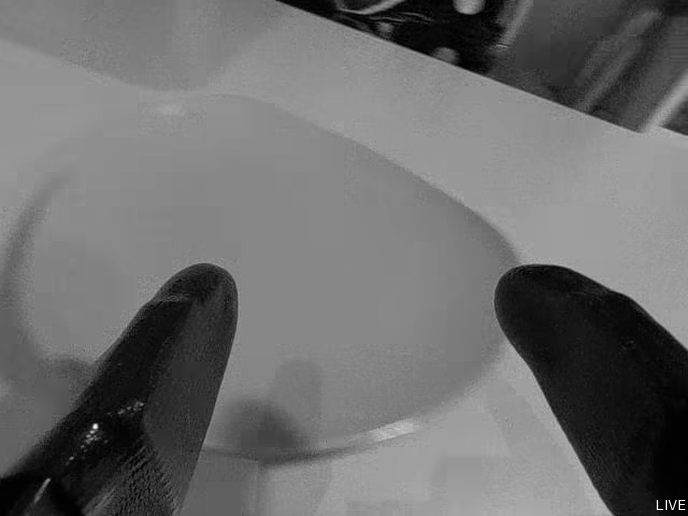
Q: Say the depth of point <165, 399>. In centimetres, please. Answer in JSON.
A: {"estimate_cm": 6.2}
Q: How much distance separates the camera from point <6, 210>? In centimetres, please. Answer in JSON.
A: {"estimate_cm": 16.7}
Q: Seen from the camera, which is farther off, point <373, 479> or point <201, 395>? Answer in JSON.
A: {"estimate": "point <373, 479>"}
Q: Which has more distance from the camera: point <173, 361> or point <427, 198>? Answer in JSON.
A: {"estimate": "point <427, 198>"}
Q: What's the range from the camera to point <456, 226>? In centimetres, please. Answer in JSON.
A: {"estimate_cm": 24.4}
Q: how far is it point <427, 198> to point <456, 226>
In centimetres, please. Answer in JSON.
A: {"estimate_cm": 2.6}
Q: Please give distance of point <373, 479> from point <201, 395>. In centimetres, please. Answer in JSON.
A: {"estimate_cm": 8.3}
